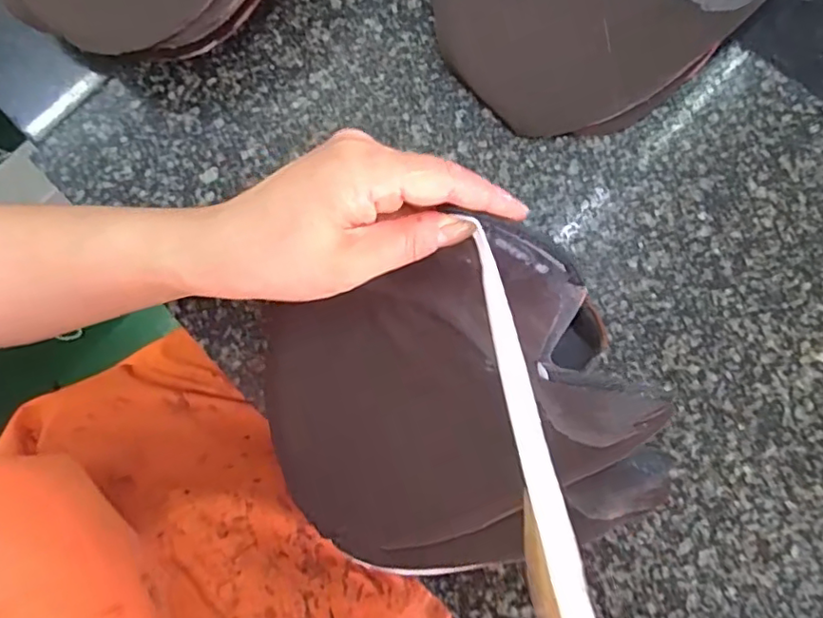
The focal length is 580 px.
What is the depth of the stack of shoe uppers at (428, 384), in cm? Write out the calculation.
Edges: (323, 537), (661, 393)
Real size ≈ 18.1 cm
Size in the image = √((661 − 323)² + (537 − 393)²) = 367 px
Distance from the camera = focal length × real size / size in the image = 580 × 18.1 / 367 = 28.6 cm
